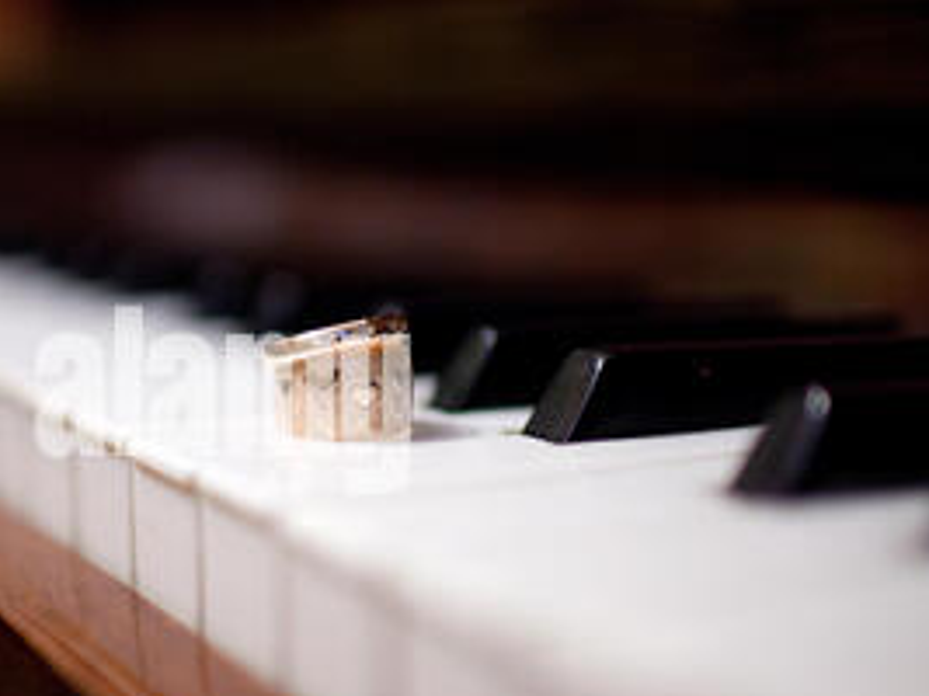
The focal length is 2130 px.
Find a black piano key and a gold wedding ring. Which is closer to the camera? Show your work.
Black piano key: pixel (554, 339), depth ≈ 34.5 cm
Gold wedding ring: pixel (346, 381), depth ≈ 30.1 cm
Compare the depths: 30.1 < 34.5
Answer: gold wedding ring
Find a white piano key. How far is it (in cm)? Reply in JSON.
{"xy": [346, 655], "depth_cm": 25.4}
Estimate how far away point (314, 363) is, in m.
0.30
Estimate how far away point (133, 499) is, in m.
0.31
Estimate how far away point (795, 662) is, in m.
0.22
